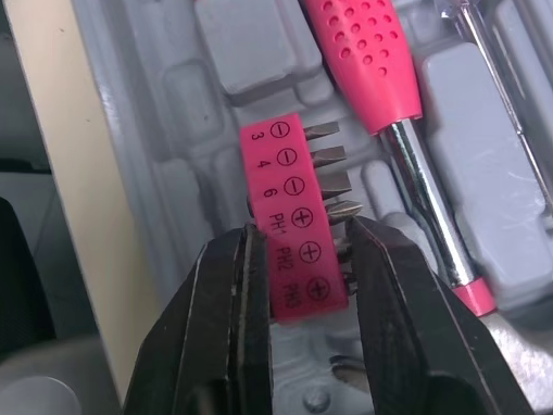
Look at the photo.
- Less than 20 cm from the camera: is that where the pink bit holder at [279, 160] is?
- yes
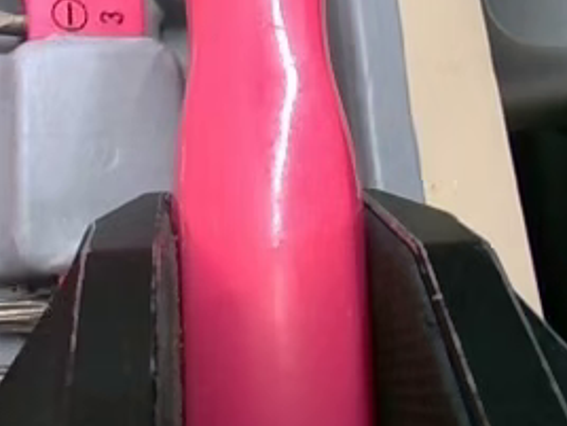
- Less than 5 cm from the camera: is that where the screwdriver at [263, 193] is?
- no
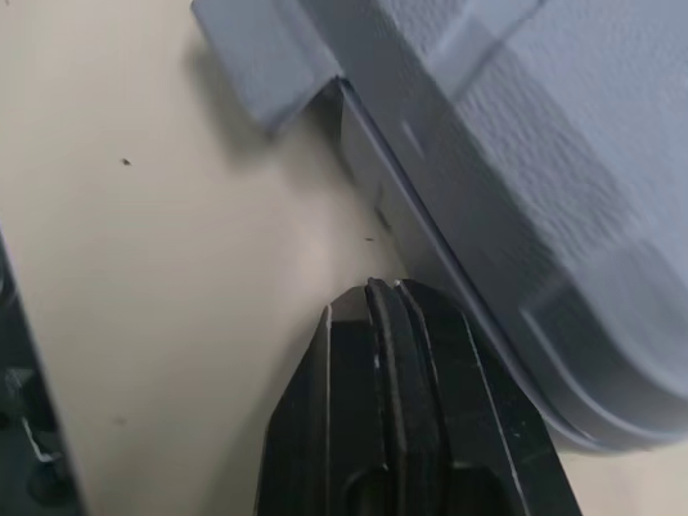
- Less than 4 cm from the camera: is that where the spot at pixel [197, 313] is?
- no
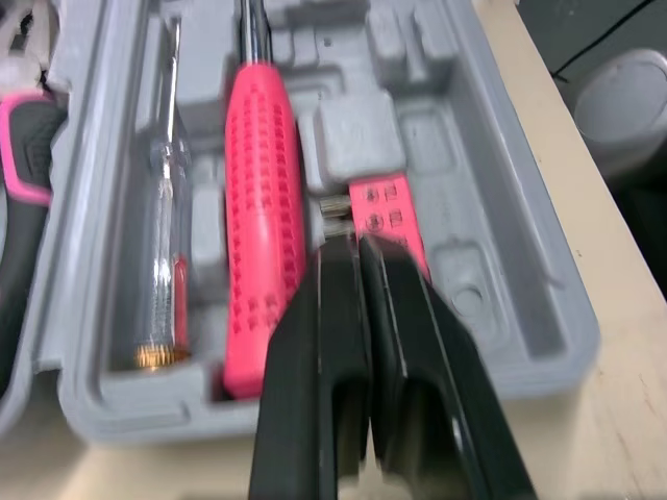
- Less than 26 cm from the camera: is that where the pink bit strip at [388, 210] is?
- yes
